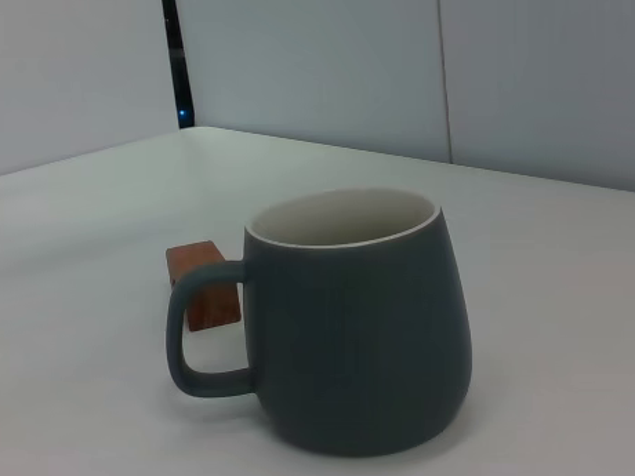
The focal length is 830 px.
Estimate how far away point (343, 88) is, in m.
0.81
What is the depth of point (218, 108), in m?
1.00
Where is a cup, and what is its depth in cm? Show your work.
Location: (358, 333)
Edges: (165, 340), (465, 313)
Apparent size = sqrt((465 - 165)^2 + (340 - 313)^2) = 301 px
True size ≈ 12.1 cm
Distance = focal length * true size / apparent size = 830 * 12.1 / 301 = 33.4 cm
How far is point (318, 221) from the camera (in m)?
0.37
